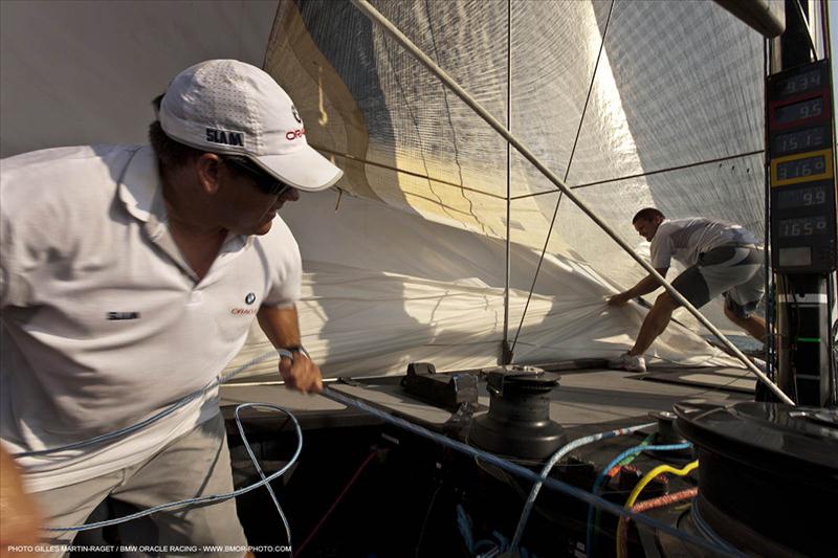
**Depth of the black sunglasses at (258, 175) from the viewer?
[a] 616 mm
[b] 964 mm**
[b] 964 mm

